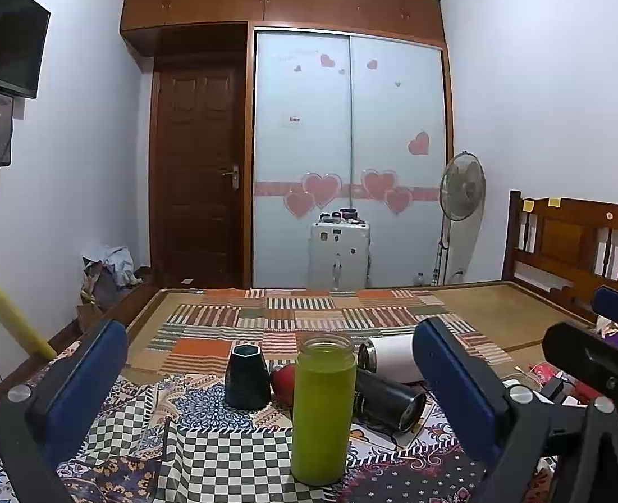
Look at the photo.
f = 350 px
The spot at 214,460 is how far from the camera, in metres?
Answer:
Close to 0.352 metres.
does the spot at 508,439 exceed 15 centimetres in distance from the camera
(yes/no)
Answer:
No
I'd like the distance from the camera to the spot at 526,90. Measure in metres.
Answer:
Close to 1.475 metres.
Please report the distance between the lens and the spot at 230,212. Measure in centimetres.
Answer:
Roughly 287.6 centimetres from the viewpoint.
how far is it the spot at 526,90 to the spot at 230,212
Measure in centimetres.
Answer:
Around 241.3 centimetres.
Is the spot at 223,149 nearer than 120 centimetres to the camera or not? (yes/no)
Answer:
No
